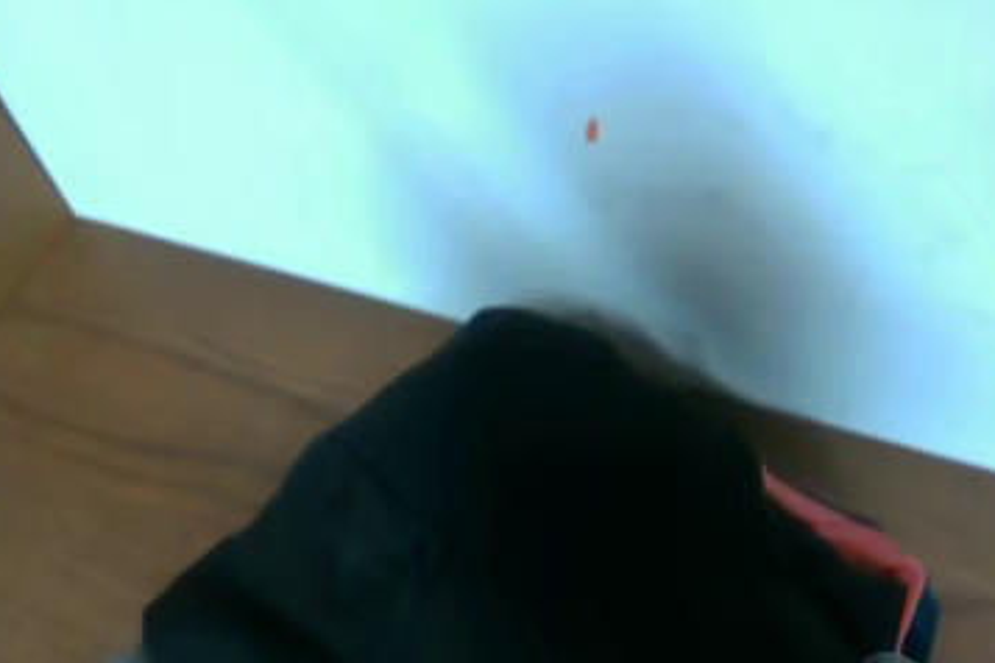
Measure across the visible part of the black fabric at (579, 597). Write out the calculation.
Physical span ≈ 26.4 cm
Edges: (157, 600), (901, 596)
Apparent span = √((901 - 157)² + (600 - 596)²) = 744 px
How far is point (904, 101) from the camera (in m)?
0.31
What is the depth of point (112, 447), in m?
0.52
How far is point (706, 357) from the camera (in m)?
0.47
